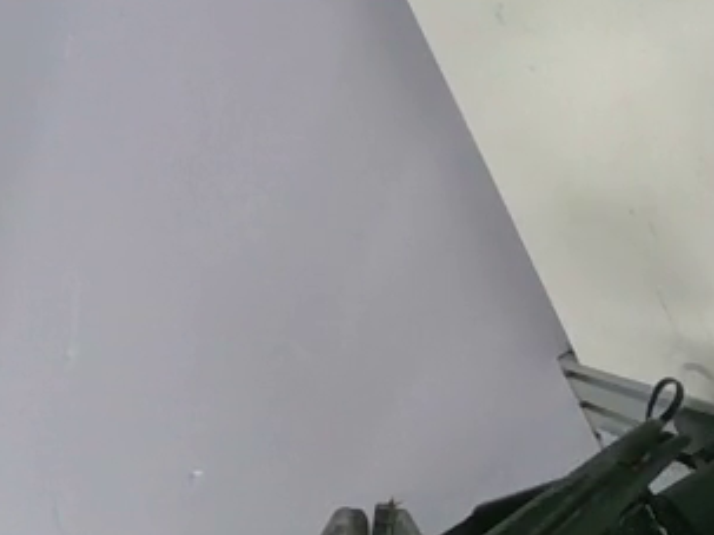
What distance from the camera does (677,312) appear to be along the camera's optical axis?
0.580 m

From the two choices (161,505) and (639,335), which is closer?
(639,335)

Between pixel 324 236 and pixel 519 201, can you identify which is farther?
pixel 324 236

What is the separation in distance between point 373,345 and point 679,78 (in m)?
0.431

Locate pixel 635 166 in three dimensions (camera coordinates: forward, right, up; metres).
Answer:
(0.544, 0.147, 0.052)

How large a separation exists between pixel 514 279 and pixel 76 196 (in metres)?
0.361

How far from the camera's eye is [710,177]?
0.472m

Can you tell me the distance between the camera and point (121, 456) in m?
0.805

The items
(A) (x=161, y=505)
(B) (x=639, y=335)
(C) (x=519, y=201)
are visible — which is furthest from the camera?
(A) (x=161, y=505)

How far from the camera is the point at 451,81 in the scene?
29.99 inches

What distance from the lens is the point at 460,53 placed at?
72.0 centimetres

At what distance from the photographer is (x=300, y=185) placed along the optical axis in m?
0.833

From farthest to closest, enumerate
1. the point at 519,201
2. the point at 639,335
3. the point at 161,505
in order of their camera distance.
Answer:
1. the point at 161,505
2. the point at 519,201
3. the point at 639,335

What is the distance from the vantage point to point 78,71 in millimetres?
801

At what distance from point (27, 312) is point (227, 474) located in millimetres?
202

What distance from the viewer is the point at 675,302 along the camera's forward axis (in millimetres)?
576

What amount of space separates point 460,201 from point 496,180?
3.32 inches

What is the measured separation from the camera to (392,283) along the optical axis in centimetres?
84.7

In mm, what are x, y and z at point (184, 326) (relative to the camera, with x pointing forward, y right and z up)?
(815, -136, -49)

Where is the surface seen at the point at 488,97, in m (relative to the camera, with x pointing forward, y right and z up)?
(0.709, 0.090, 0.114)

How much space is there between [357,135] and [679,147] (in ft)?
1.273

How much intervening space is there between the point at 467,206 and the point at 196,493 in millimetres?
326
